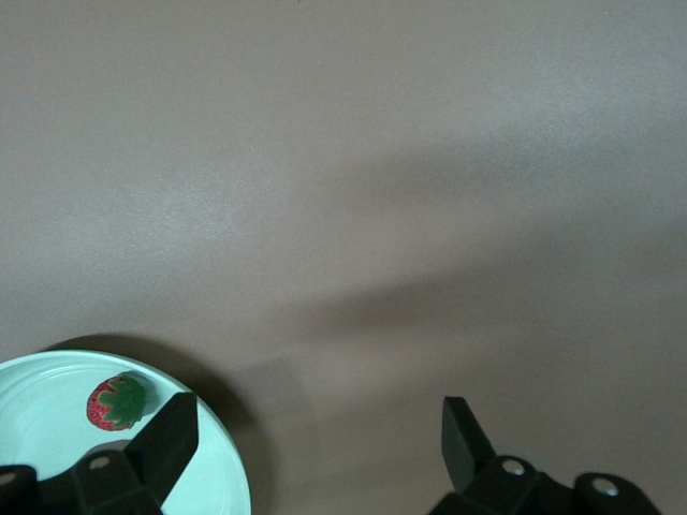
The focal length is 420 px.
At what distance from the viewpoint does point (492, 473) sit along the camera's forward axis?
103 mm

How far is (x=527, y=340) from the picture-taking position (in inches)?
10.39

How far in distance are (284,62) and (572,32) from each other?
16.6 cm

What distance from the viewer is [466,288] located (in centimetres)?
25.8

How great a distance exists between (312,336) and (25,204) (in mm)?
188

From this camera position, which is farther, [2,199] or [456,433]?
[2,199]

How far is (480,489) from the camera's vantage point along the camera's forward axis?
93 millimetres

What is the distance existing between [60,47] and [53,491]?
23.8 centimetres

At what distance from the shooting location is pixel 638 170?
0.25 metres

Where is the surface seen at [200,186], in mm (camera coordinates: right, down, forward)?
(-87, -45, 245)

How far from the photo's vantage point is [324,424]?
0.884ft

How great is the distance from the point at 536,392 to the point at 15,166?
34.8 centimetres

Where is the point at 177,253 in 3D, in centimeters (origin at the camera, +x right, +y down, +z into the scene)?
(-10.2, -0.5, 25.1)

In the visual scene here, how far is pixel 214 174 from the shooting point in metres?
0.24

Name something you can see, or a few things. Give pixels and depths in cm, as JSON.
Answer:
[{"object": "plate", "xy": [48, 413], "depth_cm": 26.0}]

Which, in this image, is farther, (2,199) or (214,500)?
(214,500)

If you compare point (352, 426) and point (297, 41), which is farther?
point (352, 426)

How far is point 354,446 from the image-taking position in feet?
0.89
